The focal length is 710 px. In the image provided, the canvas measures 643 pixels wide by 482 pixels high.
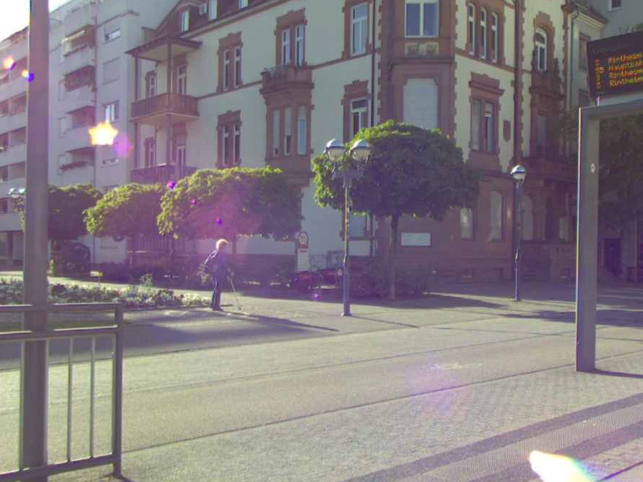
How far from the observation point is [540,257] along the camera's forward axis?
1300 inches

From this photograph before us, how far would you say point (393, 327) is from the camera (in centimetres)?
1413

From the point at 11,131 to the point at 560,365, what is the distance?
60321 millimetres

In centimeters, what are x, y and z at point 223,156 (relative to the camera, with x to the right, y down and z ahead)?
(-540, -449, 3891)

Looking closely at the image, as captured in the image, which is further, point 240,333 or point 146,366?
point 240,333

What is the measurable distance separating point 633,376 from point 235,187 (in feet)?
63.8

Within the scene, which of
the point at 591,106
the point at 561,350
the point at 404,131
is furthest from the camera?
the point at 404,131

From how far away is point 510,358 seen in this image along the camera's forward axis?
880 cm

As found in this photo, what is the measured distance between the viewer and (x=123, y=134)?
46443 millimetres

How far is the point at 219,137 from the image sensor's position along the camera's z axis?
3886cm

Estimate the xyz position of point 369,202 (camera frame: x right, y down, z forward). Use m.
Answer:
(1.35, -1.06, 20.81)

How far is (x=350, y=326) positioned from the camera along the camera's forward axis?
14.0m

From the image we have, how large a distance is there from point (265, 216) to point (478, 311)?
33.0 ft

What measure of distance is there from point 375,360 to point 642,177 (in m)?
27.3

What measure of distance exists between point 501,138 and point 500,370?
26700mm

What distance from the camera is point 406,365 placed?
816 centimetres

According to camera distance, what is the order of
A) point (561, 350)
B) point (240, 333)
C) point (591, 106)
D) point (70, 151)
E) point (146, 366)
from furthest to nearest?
point (70, 151) → point (240, 333) → point (561, 350) → point (146, 366) → point (591, 106)

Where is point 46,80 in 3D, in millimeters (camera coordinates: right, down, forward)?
(-1443, -808, 3651)

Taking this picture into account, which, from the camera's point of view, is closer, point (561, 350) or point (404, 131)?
point (561, 350)

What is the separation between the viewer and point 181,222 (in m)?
26.4

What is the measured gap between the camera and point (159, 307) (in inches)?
643

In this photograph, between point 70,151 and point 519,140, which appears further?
point 70,151

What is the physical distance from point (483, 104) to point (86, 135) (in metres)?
28.9
